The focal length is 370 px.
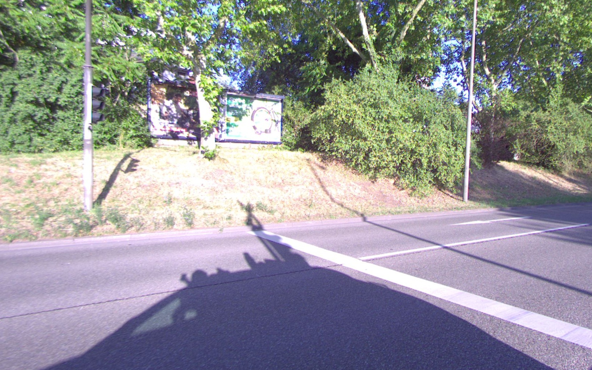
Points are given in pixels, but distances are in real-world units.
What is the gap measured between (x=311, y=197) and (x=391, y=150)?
16.4 ft

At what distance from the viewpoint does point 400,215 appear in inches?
485

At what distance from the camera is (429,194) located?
1712 centimetres

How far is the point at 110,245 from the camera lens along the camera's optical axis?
7.24m

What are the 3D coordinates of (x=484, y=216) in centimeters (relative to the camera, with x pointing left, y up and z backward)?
(-668, -106, -1269)

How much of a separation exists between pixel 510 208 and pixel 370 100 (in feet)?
25.0

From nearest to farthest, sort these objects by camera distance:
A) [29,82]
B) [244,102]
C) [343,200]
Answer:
[343,200], [29,82], [244,102]

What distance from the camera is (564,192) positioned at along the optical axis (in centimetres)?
2260

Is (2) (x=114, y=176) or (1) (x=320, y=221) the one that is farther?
(2) (x=114, y=176)

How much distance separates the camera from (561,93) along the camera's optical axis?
36.1 meters

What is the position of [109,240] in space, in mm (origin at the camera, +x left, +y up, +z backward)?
(3773, -1090, -7679)

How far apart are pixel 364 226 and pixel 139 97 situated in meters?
13.9

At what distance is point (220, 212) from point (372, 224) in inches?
167

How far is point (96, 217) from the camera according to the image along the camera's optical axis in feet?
26.9

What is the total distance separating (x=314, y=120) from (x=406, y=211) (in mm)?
9024

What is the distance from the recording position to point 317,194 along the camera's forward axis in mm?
14294

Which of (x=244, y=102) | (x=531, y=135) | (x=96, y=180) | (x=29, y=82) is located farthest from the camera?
(x=531, y=135)

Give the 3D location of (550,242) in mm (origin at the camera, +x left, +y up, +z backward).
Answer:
(-5800, -1249, -8112)

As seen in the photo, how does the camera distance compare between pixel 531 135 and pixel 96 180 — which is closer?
pixel 96 180

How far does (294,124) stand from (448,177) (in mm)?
10055

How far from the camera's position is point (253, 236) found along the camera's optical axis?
8.30 m

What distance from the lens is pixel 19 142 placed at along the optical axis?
1596 centimetres
